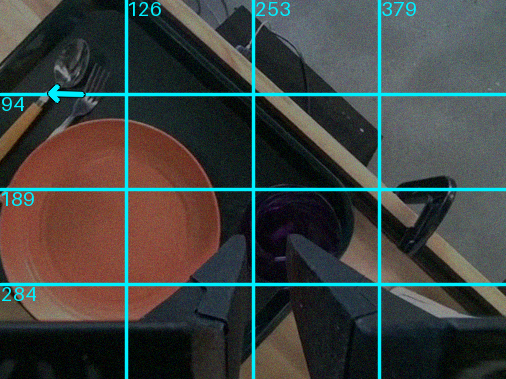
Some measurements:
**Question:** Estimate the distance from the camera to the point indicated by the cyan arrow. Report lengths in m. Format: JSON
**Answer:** {"value_m": 0.421}

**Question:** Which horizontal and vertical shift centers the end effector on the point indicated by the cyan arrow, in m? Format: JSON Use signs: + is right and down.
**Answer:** {"right_m": -0.244, "down_m": -0.020}

